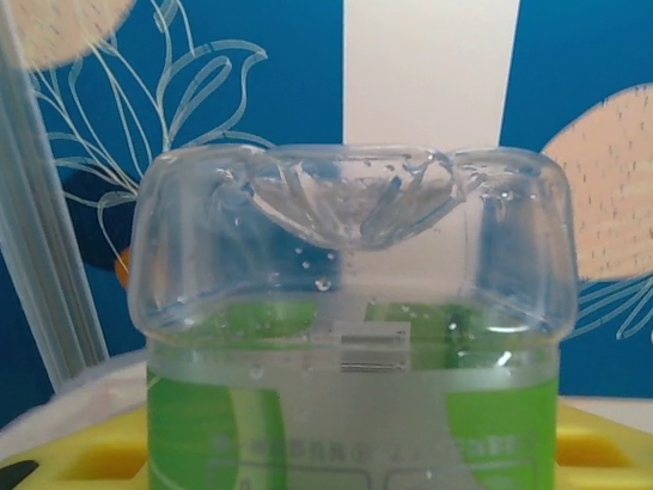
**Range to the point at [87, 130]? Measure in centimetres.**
39.3 centimetres

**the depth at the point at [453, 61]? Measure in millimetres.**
339 millimetres

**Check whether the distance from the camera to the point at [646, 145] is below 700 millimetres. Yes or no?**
Yes

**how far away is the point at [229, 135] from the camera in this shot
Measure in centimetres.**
38.3 centimetres

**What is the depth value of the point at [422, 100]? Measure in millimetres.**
354 millimetres

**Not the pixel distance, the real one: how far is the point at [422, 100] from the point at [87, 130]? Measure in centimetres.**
27.5 centimetres

